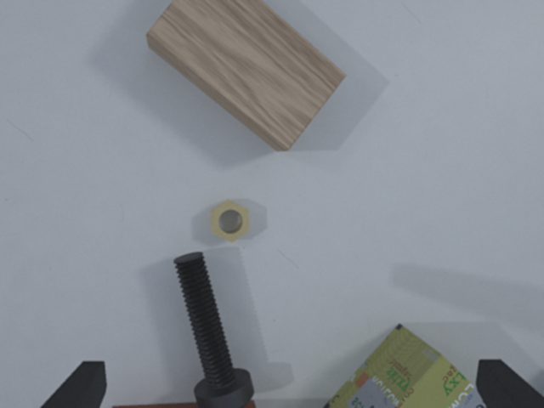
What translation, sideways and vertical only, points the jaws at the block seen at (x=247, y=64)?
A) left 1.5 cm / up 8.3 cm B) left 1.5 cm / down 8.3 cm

A

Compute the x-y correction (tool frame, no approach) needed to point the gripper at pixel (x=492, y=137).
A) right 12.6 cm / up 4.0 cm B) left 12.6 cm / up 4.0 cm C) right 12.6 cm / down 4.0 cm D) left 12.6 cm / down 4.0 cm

A

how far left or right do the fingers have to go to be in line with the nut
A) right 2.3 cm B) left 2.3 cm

B

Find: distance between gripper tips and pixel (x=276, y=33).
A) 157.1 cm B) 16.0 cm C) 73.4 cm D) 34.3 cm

B

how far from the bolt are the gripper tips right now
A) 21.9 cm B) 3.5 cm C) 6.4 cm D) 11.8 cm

D

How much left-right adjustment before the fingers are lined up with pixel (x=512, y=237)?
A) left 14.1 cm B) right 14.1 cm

B

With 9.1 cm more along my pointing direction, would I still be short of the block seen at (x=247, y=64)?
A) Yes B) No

A

